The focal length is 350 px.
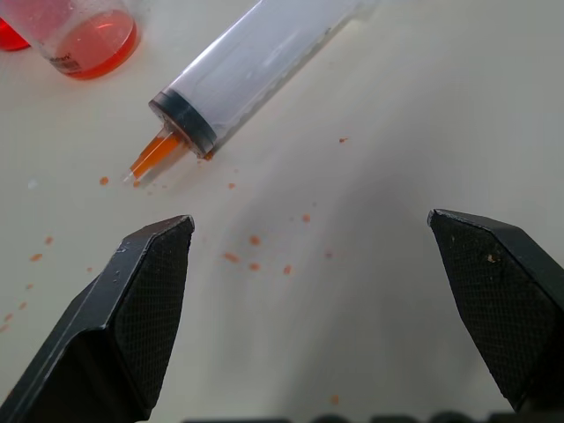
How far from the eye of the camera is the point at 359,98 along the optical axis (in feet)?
0.567

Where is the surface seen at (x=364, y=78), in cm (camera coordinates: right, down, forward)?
(4.5, -6.8, 17.8)

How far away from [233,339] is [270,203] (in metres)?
0.061

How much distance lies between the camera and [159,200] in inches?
6.91

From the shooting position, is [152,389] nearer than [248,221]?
Yes

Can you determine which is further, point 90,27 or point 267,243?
point 90,27

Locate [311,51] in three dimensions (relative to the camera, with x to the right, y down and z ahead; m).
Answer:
(0.019, -0.090, 0.195)

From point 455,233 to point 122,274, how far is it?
0.080 meters

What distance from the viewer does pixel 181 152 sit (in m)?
0.186

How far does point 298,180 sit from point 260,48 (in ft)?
0.240

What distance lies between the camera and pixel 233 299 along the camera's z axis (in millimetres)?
142

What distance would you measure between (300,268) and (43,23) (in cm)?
20.7

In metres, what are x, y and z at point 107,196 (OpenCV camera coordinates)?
(-0.091, -0.008, 0.186)

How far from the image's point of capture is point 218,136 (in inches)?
7.00

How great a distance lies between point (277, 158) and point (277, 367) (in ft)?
0.306

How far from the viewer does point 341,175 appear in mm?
157

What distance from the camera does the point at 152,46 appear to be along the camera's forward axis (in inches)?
9.61

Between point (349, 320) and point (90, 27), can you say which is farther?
point (90, 27)

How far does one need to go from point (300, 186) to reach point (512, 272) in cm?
10.2

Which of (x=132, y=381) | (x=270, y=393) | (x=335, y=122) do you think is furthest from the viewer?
(x=335, y=122)

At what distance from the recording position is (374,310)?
0.125 meters

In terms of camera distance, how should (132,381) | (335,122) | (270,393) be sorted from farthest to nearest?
(335,122) → (270,393) → (132,381)

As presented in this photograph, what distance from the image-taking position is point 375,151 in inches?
6.23
